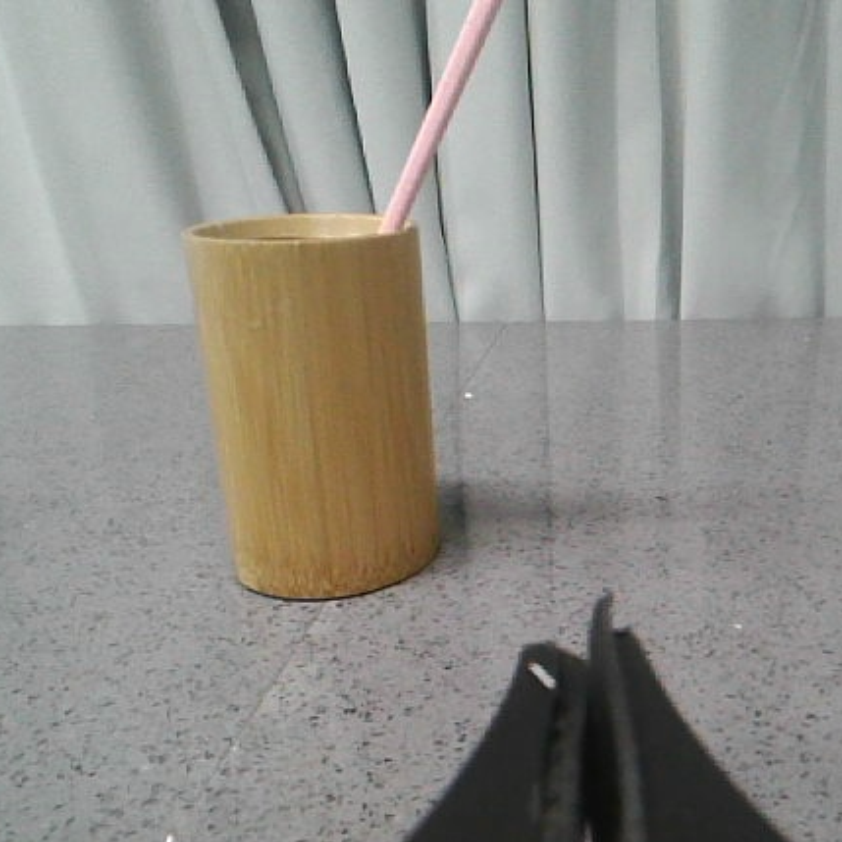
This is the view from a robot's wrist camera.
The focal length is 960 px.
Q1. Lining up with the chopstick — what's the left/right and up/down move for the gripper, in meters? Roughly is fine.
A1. left by 0.05, up by 0.06

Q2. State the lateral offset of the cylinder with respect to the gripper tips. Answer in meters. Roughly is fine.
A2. left by 0.09

